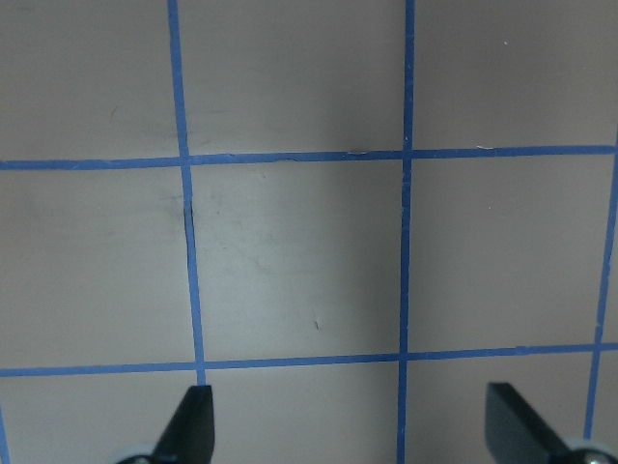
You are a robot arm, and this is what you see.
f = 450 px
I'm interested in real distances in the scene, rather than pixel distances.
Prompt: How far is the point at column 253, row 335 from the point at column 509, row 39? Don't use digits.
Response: Forty-three centimetres.

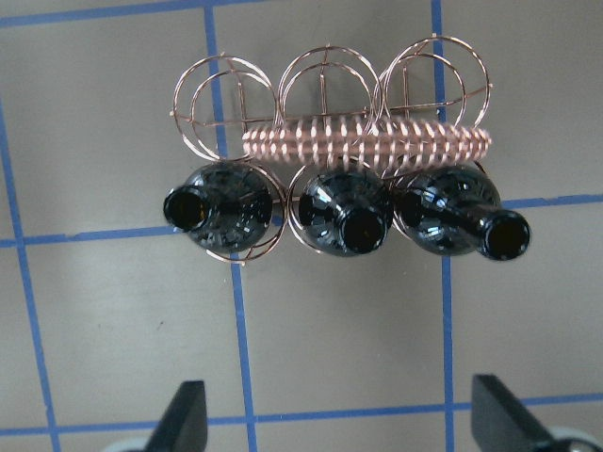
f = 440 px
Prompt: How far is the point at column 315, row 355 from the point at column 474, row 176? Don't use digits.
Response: Thirty-one centimetres.

